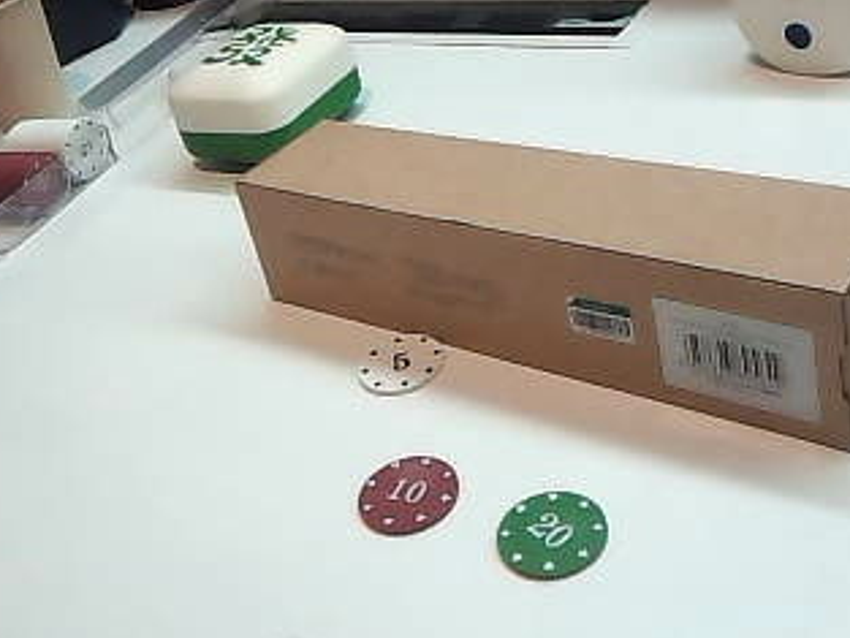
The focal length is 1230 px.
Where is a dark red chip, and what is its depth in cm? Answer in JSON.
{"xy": [411, 492], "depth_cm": 46.3}
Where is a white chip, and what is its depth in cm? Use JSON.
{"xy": [400, 362], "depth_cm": 53.4}
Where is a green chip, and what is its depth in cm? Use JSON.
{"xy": [558, 530], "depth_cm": 42.8}
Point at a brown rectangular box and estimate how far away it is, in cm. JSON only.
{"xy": [750, 299], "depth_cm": 42.2}
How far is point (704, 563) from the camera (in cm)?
40.2
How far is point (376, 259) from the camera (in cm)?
53.7
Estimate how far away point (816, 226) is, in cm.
43.3
